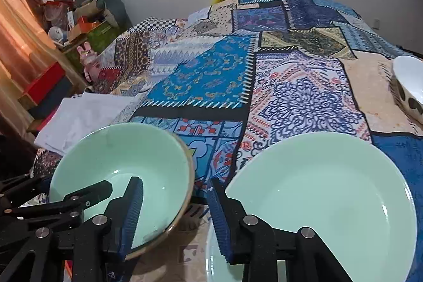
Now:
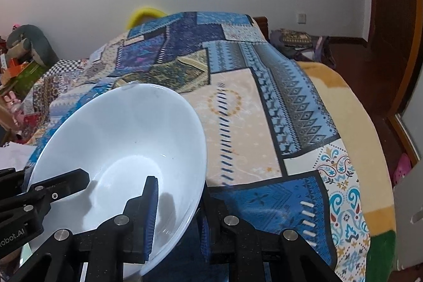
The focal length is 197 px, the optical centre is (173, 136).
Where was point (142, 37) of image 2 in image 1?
[257, 5]
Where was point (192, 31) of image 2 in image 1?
[316, 9]
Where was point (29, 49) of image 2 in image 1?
[102, 9]
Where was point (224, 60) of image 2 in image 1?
[358, 41]
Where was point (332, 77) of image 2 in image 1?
out of view
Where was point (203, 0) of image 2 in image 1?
out of view
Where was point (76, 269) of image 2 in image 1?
on the gripper
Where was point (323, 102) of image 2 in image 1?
out of view
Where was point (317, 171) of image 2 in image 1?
out of view
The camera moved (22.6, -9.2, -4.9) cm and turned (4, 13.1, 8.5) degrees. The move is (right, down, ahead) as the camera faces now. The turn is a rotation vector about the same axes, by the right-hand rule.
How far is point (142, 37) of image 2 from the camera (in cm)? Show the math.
In image 1: (257, 5)
Lens distortion: too large to triangulate
Depth ≈ 69.6 cm
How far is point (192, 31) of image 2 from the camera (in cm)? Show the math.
In image 1: (316, 9)
Lens distortion: too large to triangulate
Depth ≈ 56.2 cm
